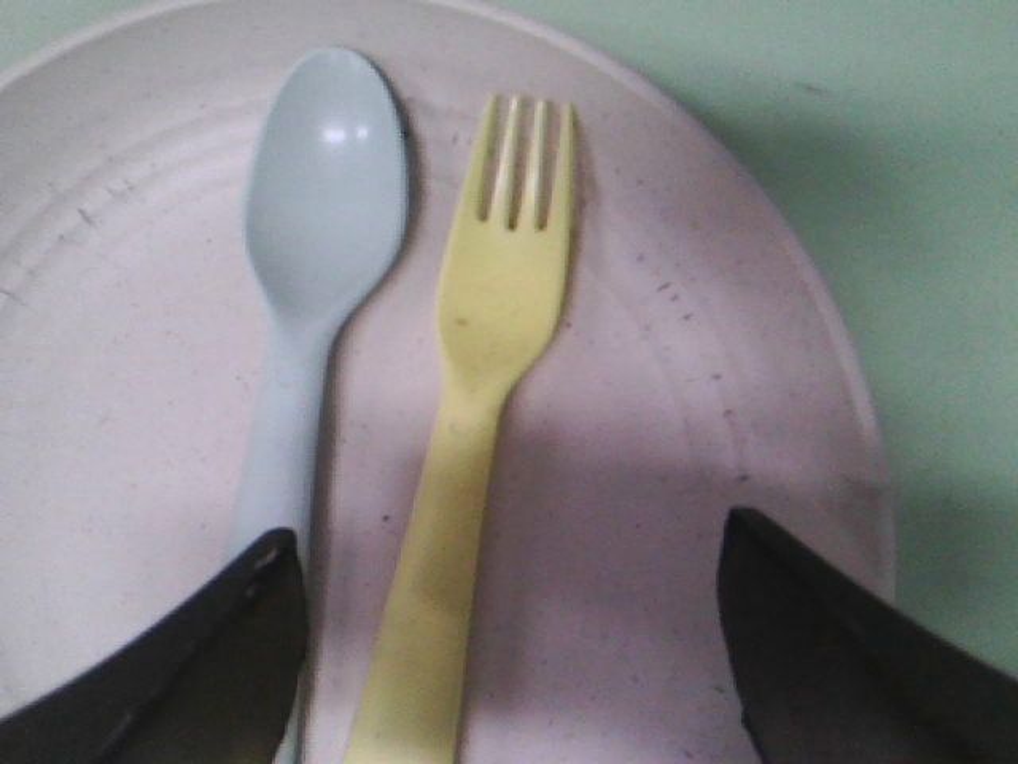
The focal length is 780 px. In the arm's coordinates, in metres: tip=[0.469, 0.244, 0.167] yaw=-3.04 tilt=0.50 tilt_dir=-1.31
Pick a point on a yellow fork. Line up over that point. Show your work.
Yellow fork: pixel (506, 250)
Spot straight below the gripper: (540, 550)
Error right in the image ≈ -0.005 m
Error up in the image ≈ 0.061 m
Image right, in the arm's axes = (cos(yaw), sin(yaw)) = (cos(-3.04), sin(-3.04)) = (-0.995, -0.101)
Image up, in the arm's axes = (-sin(yaw), cos(yaw)) = (0.101, -0.995)
Move = error right × image right + error up × image up = -0.005 × (-0.995, -0.101) + 0.061 × (0.101, -0.995) = (0.011, -0.060) m
Goal = tip + move = (0.469, 0.244) + (0.011, -0.060) = (0.480, 0.184) m
Length of the move = √(0.011² + (-0.060)²) = 0.061 m
Lined up before the move (within 0.02 m)? 0.061 ≥ 0.02, so no
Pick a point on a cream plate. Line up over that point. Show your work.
Cream plate: pixel (694, 390)
Spot straight below the gripper: (540, 550)
Error right in the image ≈ 0.031 m
Error up in the image ≈ 0.032 m
Image right, in the arm's axes = (cos(yaw), sin(yaw)) = (cos(-3.04), sin(-3.04)) = (-0.995, -0.101)
Image up, in the arm's axes = (-sin(yaw), cos(yaw)) = (0.101, -0.995)
Move = error right × image right + error up × image up = 0.031 × (-0.995, -0.101) + 0.032 × (0.101, -0.995) = (-0.028, -0.035) m
Goal = tip + move = (0.469, 0.244) + (-0.028, -0.035) = (0.441, 0.209) m
Length of the move = √((-0.028)² + (-0.035)²) = 0.045 m
Lined up before the move (within 0.02 m)? 0.045 ≥ 0.02, so no
